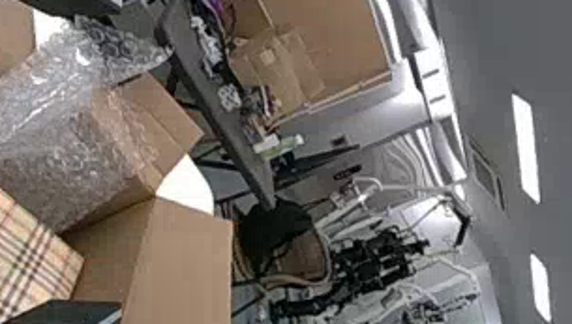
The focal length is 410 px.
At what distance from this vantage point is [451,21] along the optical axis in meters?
4.405

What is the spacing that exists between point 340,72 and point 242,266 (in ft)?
7.681

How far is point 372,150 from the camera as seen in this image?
5.021m

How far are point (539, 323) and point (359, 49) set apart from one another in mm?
5270

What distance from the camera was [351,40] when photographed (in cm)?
365.5

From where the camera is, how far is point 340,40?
11.985ft

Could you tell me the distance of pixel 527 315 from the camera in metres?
6.388

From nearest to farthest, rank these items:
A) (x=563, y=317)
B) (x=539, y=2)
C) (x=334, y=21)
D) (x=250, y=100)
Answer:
(x=250, y=100) < (x=539, y=2) < (x=334, y=21) < (x=563, y=317)

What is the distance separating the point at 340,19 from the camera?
3.547 m

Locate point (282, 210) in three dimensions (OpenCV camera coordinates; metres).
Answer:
(-0.015, 0.255, 2.152)

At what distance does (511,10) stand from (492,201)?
334.8cm

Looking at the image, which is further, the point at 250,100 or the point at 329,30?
the point at 329,30

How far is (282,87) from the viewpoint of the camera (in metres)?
1.876

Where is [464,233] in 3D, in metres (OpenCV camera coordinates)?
(1.425, 0.570, 3.161)

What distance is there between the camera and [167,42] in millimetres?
1189

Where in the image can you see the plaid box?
[23,255]

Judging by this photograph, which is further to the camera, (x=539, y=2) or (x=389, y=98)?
(x=389, y=98)

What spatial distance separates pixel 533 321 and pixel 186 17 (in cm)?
708.2
